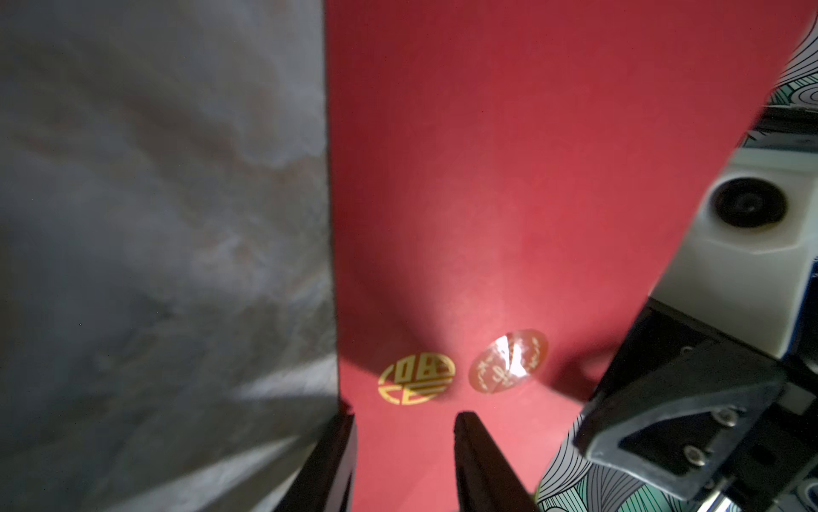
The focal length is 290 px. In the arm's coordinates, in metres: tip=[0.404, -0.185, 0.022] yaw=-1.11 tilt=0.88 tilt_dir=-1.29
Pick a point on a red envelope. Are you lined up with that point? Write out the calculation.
Red envelope: at (535, 129)
Going straight down, the gripper lands at: (398, 418)
Offset right in the picture ≈ 0.028 m
Offset up in the picture ≈ 0.083 m
Picture right, in the arm's axes = (cos(yaw), sin(yaw)) = (cos(-1.11), sin(-1.11)) = (0.445, -0.896)
Picture up, in the arm's axes = (-sin(yaw), cos(yaw)) = (0.896, 0.445)
Move = offset right * picture right + offset up * picture up = 0.028 * (0.445, -0.896) + 0.083 * (0.896, 0.445) = (0.087, 0.012) m
New position = tip + move = (0.404, -0.185) + (0.087, 0.012) = (0.491, -0.173) m
Length of the move = sqrt(0.087^2 + 0.012^2) = 0.088 m
Lined up (within 0.02 m)? 0.088 >= 0.02, so no
